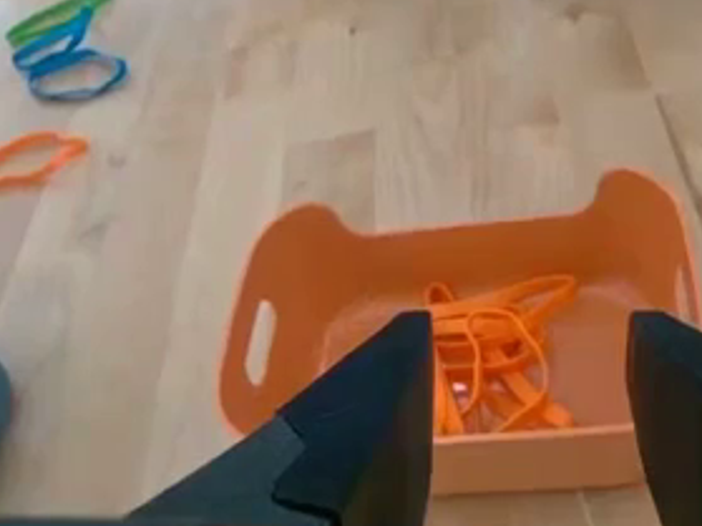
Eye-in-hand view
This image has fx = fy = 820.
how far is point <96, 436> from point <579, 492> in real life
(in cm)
19.5
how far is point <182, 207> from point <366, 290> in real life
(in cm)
13.4
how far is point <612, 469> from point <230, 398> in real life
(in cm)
12.2
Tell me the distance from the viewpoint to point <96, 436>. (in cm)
34.9
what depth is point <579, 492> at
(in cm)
26.9
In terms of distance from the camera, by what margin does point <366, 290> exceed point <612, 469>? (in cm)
8.9
